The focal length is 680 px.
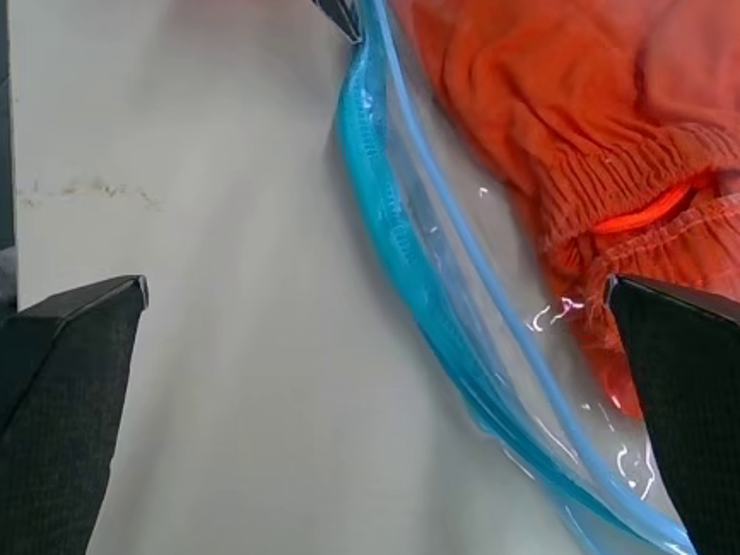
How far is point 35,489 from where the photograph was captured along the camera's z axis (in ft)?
0.211

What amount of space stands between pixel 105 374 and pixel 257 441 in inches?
4.98

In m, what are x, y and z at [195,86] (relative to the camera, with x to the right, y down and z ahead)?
(-0.077, -0.085, 0.289)

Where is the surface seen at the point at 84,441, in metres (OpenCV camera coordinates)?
(-0.033, 0.019, 0.077)

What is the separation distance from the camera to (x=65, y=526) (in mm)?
72

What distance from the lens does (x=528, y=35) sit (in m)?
0.247

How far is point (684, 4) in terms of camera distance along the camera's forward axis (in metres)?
0.251

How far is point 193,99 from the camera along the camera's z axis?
285 millimetres

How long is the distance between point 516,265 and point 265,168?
0.103m

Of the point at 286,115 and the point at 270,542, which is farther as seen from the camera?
the point at 286,115

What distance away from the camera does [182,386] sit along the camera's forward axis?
0.708 feet

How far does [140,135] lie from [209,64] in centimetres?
4.8

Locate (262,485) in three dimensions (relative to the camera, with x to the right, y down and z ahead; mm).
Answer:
(-31, 60, 198)

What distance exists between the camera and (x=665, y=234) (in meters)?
0.202

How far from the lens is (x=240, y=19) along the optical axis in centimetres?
31.0

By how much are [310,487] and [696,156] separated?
0.153 meters

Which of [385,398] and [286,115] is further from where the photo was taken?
[286,115]

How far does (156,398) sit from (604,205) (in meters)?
0.152

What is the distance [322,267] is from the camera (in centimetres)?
23.4

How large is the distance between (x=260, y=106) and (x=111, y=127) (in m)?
0.066
